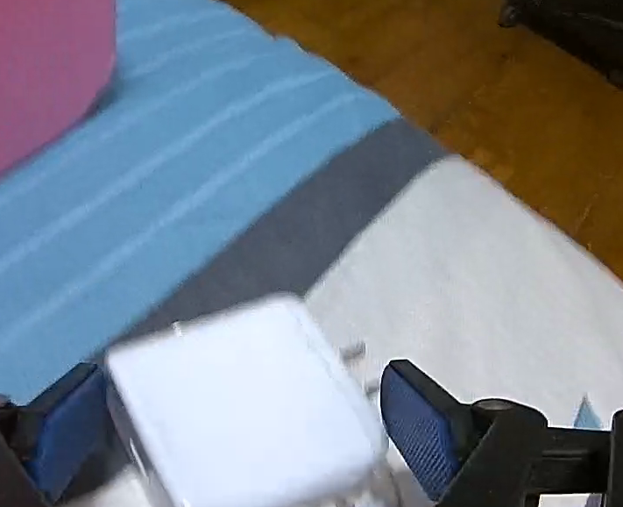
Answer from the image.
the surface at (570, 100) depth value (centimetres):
116.1
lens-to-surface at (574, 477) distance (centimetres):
9.2
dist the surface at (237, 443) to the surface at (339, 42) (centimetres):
102.6
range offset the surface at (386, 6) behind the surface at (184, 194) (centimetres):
94.9
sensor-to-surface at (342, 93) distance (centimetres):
29.4
